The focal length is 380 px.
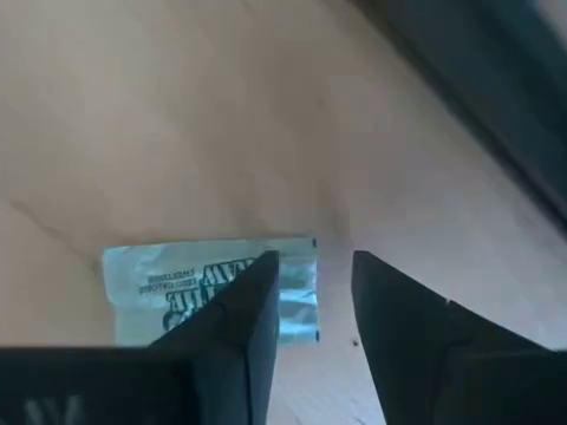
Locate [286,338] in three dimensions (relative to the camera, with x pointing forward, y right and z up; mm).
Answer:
(113, 1, -37)

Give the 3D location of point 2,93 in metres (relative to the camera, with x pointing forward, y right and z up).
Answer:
(0.092, -0.070, 0.030)

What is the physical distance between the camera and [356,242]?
0.107 m

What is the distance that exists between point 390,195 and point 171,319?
0.232 ft

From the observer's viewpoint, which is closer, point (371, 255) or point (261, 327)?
point (261, 327)

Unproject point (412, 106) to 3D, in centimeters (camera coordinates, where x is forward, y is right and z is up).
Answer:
(9.8, 3.3, 2.7)

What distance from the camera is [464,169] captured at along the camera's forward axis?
0.338 feet

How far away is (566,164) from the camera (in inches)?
3.69

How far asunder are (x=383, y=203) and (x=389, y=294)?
32 millimetres

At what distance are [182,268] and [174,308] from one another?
0.013 meters

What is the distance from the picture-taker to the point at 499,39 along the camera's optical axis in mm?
82

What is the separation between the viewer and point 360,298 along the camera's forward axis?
0.096m

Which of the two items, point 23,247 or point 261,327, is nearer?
point 261,327

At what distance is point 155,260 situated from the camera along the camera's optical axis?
0.344 feet

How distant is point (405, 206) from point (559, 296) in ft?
0.184

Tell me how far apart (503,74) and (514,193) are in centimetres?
3.5

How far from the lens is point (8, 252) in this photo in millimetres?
104

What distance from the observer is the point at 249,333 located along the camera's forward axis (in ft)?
0.216

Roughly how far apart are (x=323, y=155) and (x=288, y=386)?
73 mm

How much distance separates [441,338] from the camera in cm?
6.1
